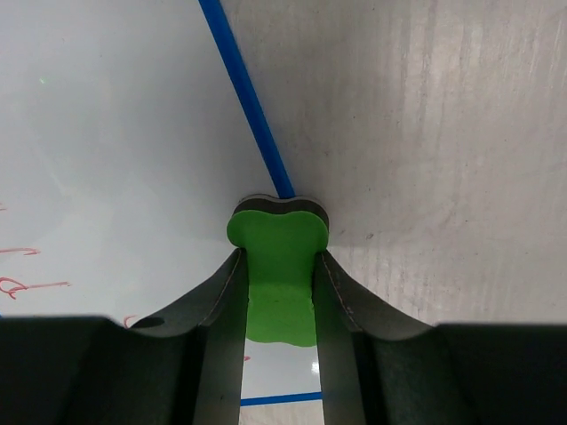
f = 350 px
The spot at pixel x=195, y=284 sits deeper in the scene than the eraser seen at x=277, y=266, by 3 cm.
The direct distance between the spot at pixel x=298, y=201 and the eraser seen at x=277, y=266 works out to 3 cm.
From where the picture was taken, the spot at pixel x=4, y=245 is about 19 cm away.
The estimated depth of the spot at pixel x=420, y=204 from the camera is 14 cm.
The spot at pixel x=325, y=119 has a depth from the camera of 13 cm.
